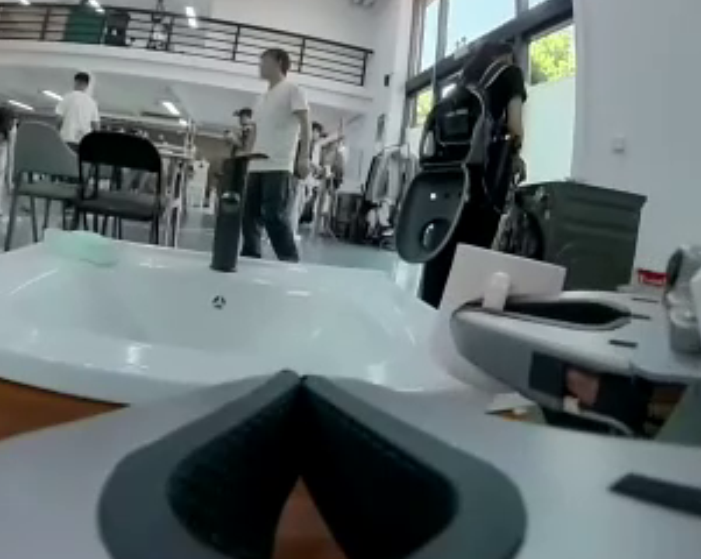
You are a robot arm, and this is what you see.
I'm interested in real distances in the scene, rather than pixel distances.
The Euclidean distance from the spot at pixel (268, 280) to the spot at pixel (585, 78) measures 275 cm.
Seen from the camera, the spot at pixel (397, 180) lies at a depth of 480 cm.
Seen from the camera, the spot at pixel (268, 280) lies at a depth of 51 cm.
The depth of the spot at pixel (124, 250) is 49 cm.
The spot at pixel (420, 15) is farther from the camera than the spot at pixel (585, 78) by 273 cm.
